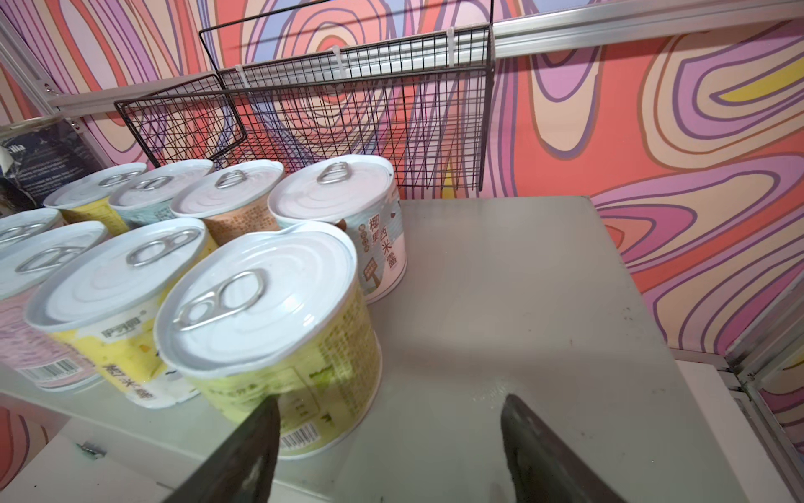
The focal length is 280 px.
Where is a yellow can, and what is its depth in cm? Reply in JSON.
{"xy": [258, 334], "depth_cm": 8.9}
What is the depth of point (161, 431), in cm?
13.7
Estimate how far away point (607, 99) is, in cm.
32.6
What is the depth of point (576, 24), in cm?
26.8
